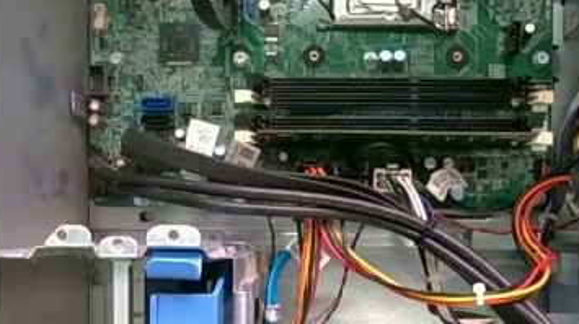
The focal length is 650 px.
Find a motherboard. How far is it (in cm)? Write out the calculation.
Position in the image: (340, 13)
Endpoints: (91, 27), (552, 33)
Size in pixels = √((552 − 91)² + (33 − 27)²) = 461 px
Actual size ≈ 24.1 cm
Distance from the camera = focal length × actual size / size in pixels = 650 × 24.1 / 461 = 34.0 cm
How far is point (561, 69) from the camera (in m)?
0.34
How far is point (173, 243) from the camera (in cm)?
20.2
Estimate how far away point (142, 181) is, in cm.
28.3
